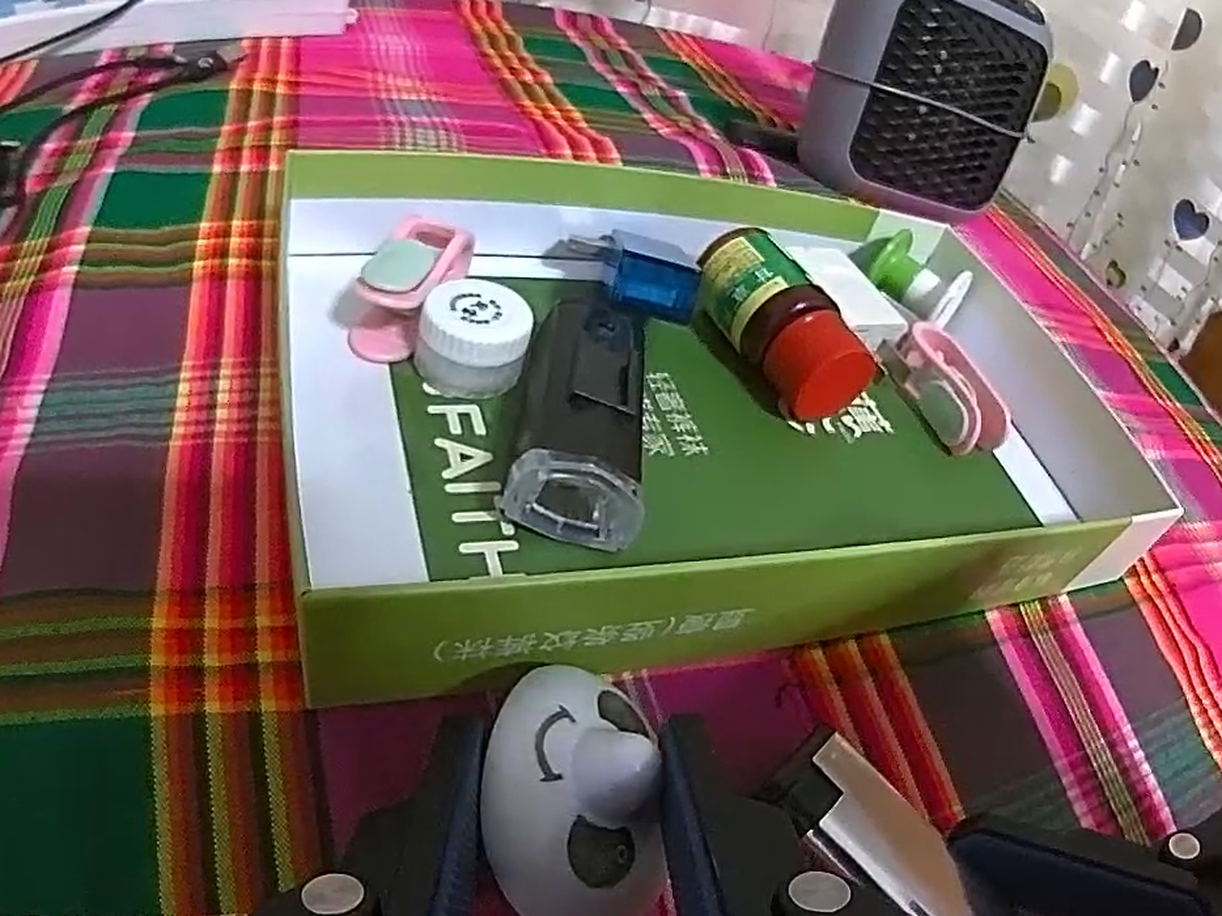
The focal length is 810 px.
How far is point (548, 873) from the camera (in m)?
0.106
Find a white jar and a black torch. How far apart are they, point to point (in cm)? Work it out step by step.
White jar: at (475, 330), depth: about 18.1 cm
Black torch: at (580, 415), depth: about 16.7 cm
Difference across the image: about 3.2 cm
Depth difference = 18.1 - 16.7 = 1.4 cm
Distance = sqrt(difference across the image^2 + depth difference^2) = sqrt(3.2^2 + 1.4^2) = 3.5 cm
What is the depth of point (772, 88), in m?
0.460
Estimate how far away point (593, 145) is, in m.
0.305
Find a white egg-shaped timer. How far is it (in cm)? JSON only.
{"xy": [554, 873], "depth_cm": 10.6}
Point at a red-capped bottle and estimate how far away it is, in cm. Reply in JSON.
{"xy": [783, 323], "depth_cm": 20.5}
